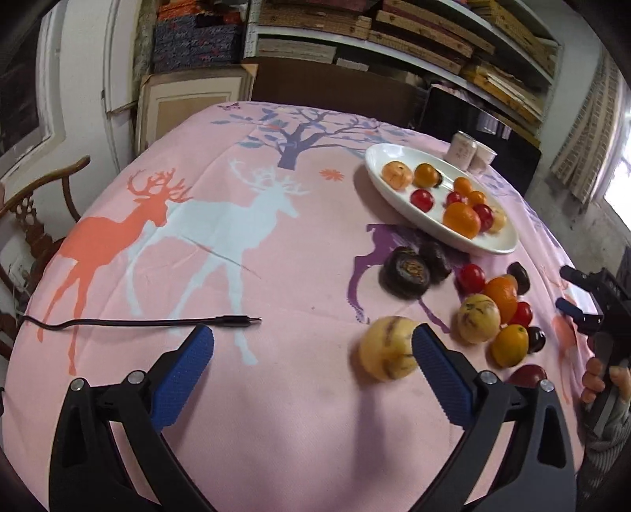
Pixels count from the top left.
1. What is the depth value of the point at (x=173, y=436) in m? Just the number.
0.089
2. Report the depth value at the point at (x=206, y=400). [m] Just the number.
0.110
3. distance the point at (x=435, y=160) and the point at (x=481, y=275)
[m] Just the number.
0.277
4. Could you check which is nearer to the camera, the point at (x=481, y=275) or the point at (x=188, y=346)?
point at (x=188, y=346)
